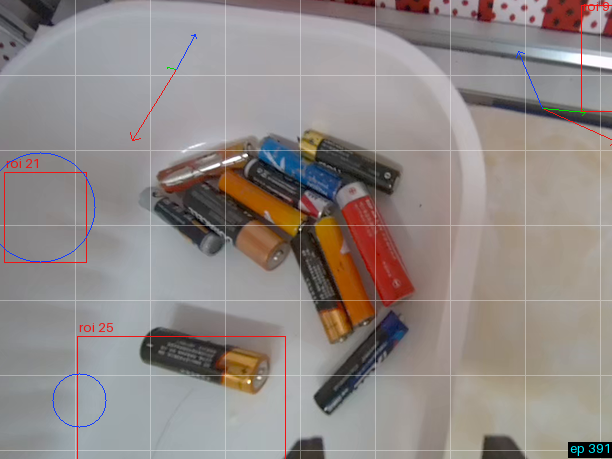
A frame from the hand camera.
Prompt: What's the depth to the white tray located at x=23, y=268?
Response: 6.8 in or so.

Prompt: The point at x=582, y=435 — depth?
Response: Roughly 4.7 in from the viewpoint.

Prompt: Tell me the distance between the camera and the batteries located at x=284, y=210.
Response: Approximately 6.6 in.

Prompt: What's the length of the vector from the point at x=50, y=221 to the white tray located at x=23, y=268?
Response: Roughly 0.7 in.

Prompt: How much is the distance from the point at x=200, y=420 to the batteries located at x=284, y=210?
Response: 3.5 in or so.

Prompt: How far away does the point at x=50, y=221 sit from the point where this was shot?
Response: About 7.0 in from the camera.

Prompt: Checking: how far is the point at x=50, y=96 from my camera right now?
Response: That's 6.6 in.

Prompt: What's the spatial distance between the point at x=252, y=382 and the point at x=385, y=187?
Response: 3.5 in

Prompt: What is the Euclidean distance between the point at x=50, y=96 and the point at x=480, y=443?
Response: Close to 7.8 in.

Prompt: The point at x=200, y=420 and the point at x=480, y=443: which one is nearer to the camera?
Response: The point at x=480, y=443, it seems.

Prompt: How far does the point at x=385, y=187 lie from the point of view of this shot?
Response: About 6.2 in.

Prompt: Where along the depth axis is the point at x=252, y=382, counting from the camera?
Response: Maybe 6.3 in.

